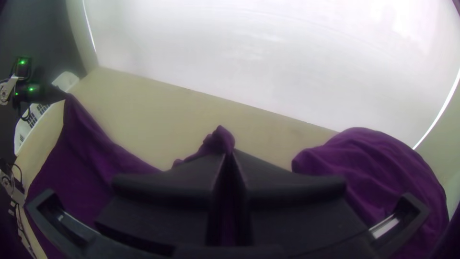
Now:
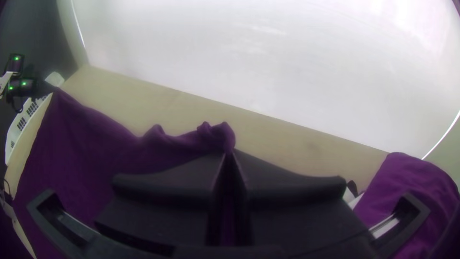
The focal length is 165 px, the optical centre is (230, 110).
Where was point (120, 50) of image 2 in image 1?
[132, 54]
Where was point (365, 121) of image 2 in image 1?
[345, 117]
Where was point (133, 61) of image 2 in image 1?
[146, 64]
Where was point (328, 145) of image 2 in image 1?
[308, 131]
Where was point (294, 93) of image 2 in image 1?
[283, 93]
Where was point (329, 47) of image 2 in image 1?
[310, 55]
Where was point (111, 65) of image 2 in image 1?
[122, 67]
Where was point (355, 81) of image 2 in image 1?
[333, 83]
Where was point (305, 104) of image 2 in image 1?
[292, 102]
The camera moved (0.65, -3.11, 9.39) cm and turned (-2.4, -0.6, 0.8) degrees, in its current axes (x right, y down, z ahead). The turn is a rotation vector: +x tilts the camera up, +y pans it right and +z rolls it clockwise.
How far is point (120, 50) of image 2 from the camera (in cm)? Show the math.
Same point in image 1: (132, 54)
Lens distortion: too large to triangulate
Estimated depth ≈ 53.9 cm
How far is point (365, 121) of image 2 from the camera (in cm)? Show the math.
Same point in image 1: (345, 117)
Lens distortion: too large to triangulate
Estimated depth ≈ 33.1 cm
